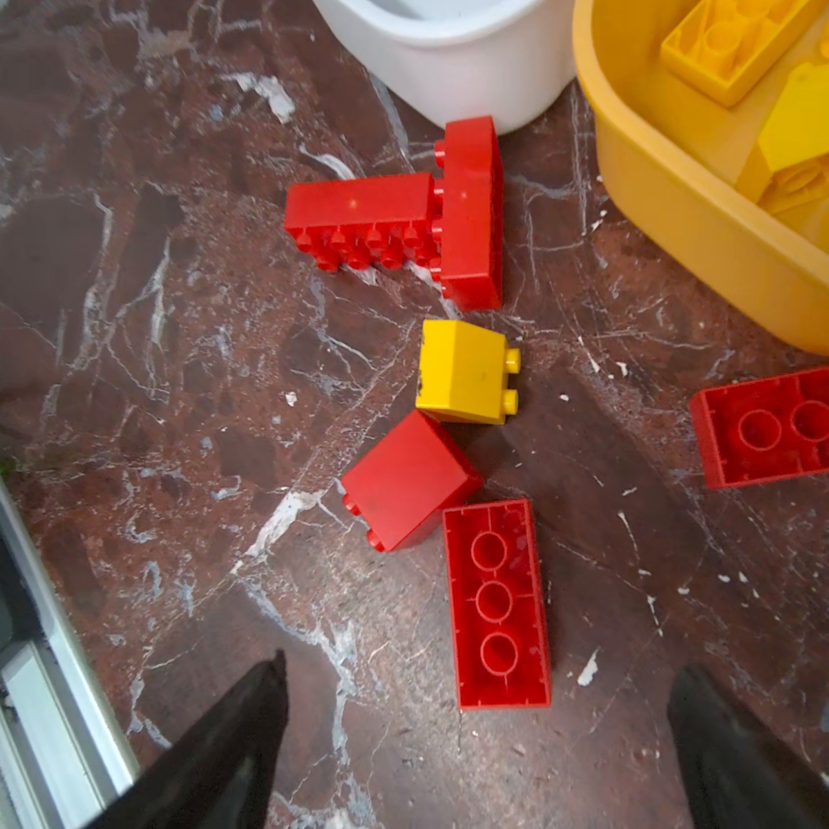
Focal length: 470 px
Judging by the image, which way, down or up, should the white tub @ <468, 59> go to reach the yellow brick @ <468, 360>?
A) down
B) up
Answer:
A) down
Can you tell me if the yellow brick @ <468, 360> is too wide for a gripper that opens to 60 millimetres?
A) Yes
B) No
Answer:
B) No
